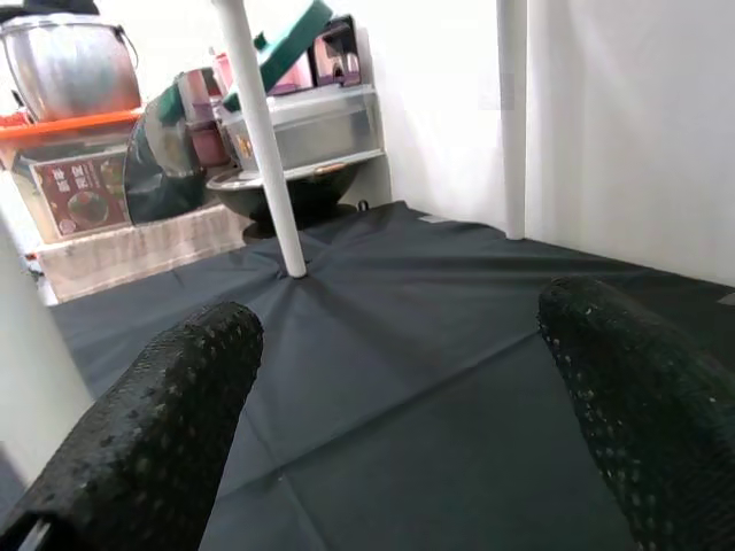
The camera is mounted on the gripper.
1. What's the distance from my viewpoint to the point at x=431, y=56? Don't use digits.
seventy-four centimetres
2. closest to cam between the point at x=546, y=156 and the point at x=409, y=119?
the point at x=546, y=156
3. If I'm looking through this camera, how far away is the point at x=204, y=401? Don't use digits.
seven centimetres
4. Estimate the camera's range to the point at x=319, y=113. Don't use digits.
ninety centimetres
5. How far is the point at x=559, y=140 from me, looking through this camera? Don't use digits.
fifty-six centimetres
